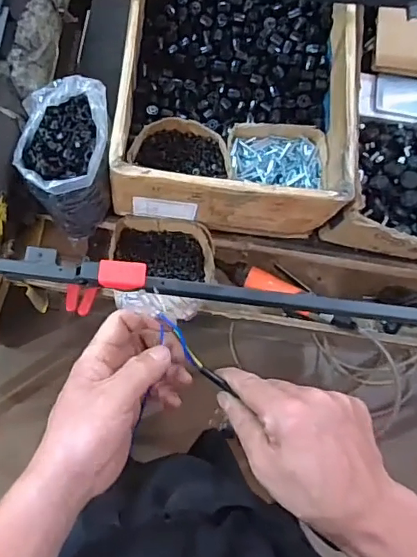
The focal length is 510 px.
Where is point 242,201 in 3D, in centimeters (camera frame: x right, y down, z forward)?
(4.2, -11.5, 73.6)

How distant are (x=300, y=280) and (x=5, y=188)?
51.1 cm

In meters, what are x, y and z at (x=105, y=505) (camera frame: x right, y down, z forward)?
(-0.124, 0.255, 0.601)

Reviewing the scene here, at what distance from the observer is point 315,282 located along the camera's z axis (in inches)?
36.32

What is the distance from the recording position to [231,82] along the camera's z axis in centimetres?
89.4

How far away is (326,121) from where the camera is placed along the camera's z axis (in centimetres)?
85.6

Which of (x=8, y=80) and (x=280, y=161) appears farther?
(x=280, y=161)

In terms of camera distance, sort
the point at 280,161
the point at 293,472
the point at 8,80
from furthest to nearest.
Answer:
the point at 280,161 > the point at 8,80 > the point at 293,472

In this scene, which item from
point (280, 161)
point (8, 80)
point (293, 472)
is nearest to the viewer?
point (293, 472)

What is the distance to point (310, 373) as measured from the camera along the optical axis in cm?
154.4

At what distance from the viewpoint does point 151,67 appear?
87.1 cm

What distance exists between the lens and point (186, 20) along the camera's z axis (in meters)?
0.875

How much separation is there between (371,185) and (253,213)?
19.5cm

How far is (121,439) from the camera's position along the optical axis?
40.8 cm

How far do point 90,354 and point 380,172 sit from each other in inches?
23.34

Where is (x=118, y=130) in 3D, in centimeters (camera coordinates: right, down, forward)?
(-13.1, -21.4, 69.6)

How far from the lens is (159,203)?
79.7 cm

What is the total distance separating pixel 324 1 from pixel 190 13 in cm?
22.7

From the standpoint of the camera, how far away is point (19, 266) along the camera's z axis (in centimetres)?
60.0

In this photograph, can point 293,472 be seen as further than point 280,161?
No

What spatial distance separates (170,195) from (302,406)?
1.379 ft

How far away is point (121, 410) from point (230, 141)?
583 mm
